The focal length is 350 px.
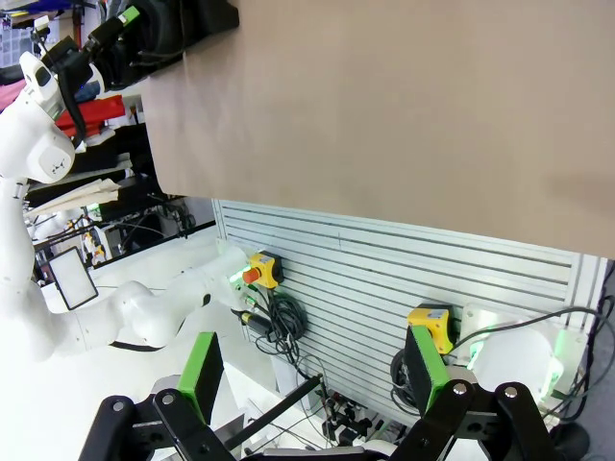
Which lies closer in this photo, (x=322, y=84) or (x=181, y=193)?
(x=322, y=84)

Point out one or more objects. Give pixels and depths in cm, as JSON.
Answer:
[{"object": "slatted panel", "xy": [384, 279], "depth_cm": 71.2}]

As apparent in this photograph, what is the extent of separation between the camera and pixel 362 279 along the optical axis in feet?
2.481

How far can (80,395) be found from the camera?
4.553ft

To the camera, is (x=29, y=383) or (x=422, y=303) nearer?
(x=422, y=303)

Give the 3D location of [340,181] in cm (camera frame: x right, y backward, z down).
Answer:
(5.1, -52.8, -8.3)

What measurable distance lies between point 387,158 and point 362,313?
44.5cm

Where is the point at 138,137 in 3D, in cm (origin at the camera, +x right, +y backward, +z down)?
(-105.4, -195.2, -61.2)

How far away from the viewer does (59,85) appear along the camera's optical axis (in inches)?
16.11

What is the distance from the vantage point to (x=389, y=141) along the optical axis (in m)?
0.443

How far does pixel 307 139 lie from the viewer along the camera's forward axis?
1.788 ft

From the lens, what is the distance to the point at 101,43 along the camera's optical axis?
431mm

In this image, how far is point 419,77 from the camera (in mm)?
380

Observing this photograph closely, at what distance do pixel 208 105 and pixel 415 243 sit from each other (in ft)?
1.707

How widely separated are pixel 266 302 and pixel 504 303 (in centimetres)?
67.1

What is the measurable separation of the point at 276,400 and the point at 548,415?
0.829m

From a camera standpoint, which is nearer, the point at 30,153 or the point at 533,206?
the point at 533,206

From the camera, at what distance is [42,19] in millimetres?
358
